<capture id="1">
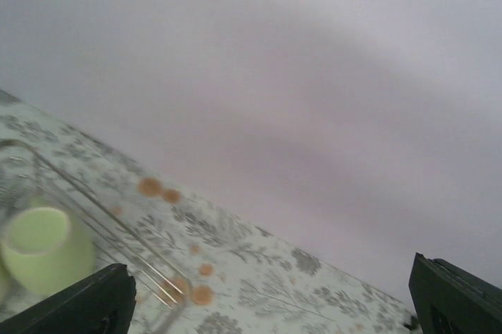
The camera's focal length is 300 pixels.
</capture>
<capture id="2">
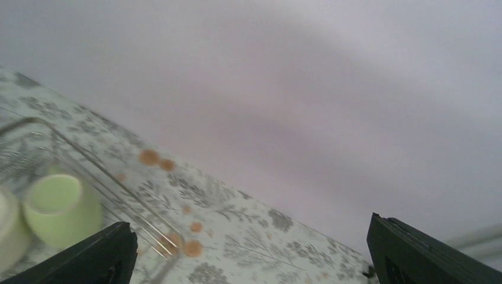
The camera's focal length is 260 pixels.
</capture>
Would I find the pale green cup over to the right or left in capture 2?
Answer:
left
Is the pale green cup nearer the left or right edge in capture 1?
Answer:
left
